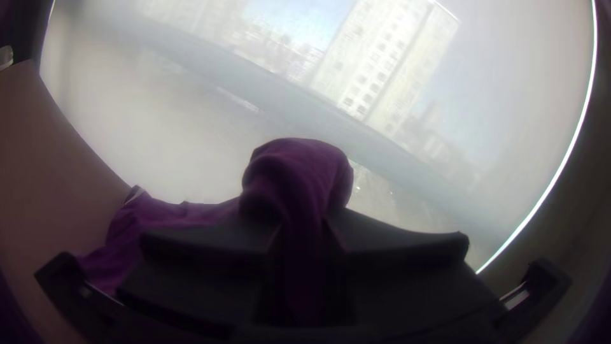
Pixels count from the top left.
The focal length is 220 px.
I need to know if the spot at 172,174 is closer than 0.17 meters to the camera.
no

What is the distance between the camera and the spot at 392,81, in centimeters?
about 33.4 centimeters

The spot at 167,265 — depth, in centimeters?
about 3.5 centimeters

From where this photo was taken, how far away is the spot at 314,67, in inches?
about 13.8 inches

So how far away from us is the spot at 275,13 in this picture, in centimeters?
about 32.5 centimeters

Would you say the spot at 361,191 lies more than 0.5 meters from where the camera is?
no

